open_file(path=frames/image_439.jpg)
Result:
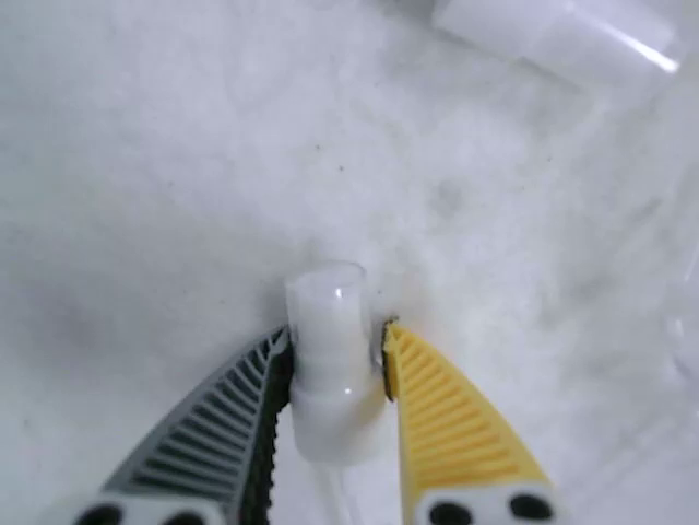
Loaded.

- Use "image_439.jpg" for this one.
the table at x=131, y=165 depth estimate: 114 millimeters
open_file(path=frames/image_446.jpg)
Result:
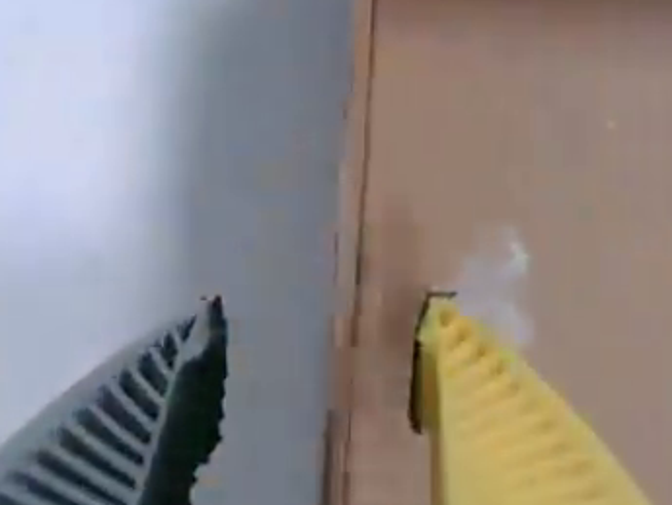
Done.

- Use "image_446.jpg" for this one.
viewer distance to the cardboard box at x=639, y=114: 183 millimeters
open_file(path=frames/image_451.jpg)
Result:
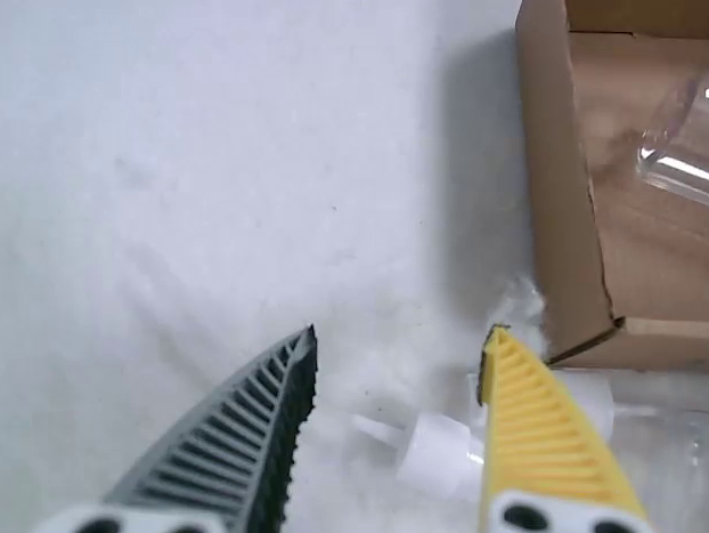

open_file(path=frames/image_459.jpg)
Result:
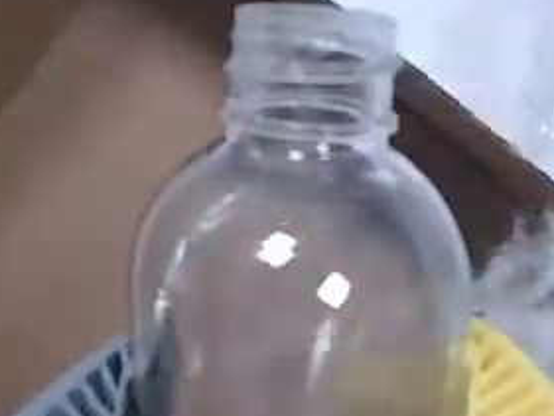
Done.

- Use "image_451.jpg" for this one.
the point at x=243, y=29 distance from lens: 270 millimeters
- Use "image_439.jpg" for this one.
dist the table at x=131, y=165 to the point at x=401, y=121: 63 millimeters
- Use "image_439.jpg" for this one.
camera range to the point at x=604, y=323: 123 millimeters
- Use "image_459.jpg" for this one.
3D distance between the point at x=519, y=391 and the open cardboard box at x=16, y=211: 170 millimeters
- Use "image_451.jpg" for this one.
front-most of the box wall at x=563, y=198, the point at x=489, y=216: the box wall at x=563, y=198
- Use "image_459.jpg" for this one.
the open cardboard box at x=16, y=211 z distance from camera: 246 millimeters
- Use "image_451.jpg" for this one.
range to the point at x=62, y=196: 239 millimeters
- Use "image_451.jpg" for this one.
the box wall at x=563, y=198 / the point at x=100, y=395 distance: 193 millimeters
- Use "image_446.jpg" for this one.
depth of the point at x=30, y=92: 180 millimeters
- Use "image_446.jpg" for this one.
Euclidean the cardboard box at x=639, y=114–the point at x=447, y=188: 43 millimeters
